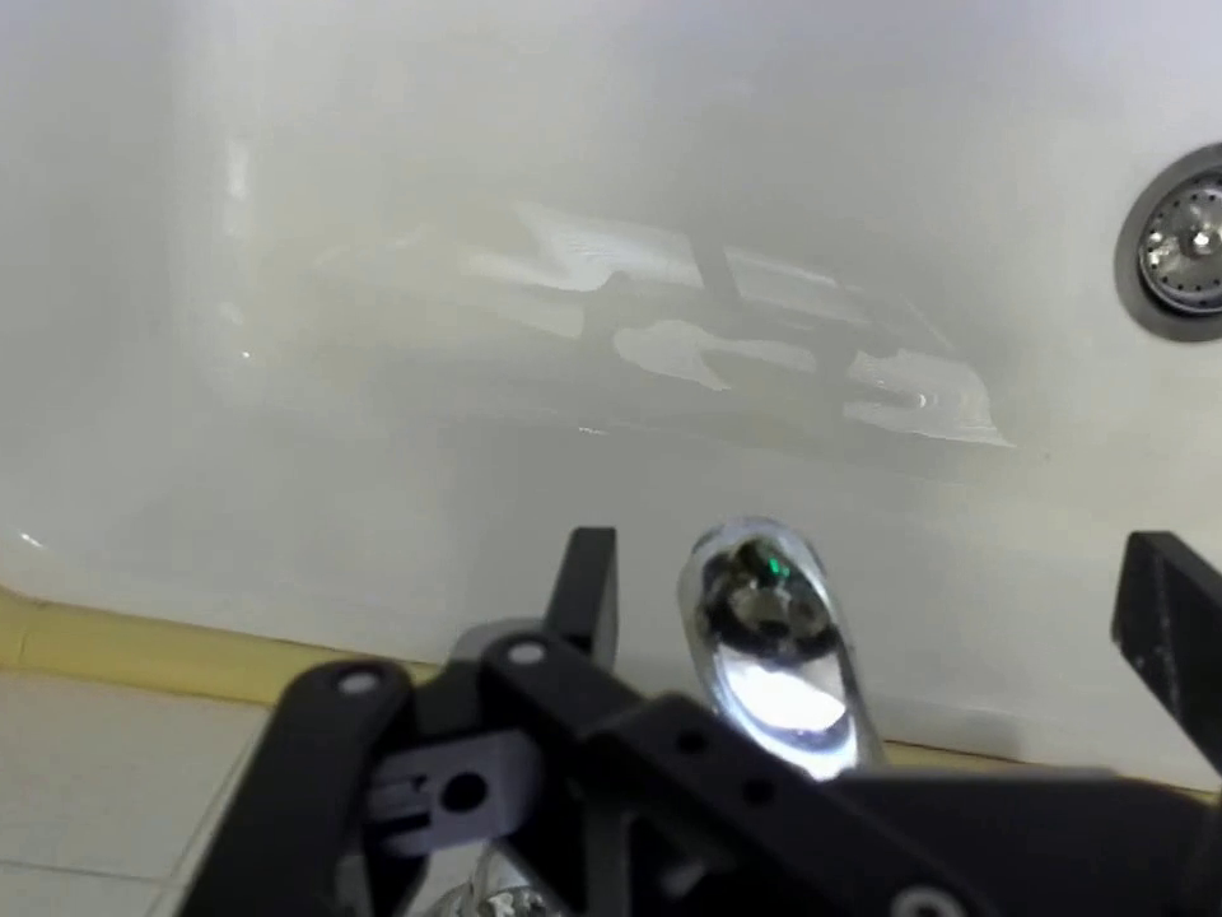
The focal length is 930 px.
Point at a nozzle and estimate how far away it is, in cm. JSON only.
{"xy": [777, 650], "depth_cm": 16.3}
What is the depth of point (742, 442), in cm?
55.4
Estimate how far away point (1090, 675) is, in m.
0.510
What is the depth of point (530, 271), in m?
0.509
